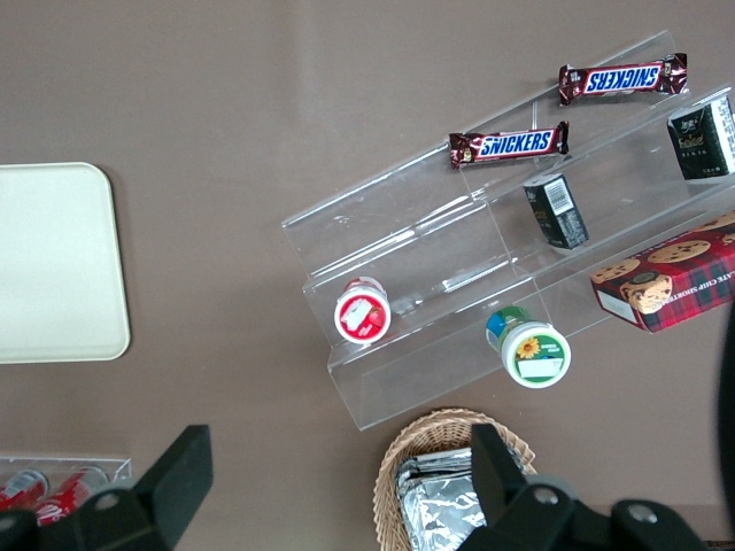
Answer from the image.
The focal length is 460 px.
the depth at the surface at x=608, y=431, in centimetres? 62.1 centimeters.
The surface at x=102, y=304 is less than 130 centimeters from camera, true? Yes.
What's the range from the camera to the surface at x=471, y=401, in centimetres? 61.8 centimeters.
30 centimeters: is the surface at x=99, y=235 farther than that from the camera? Yes.
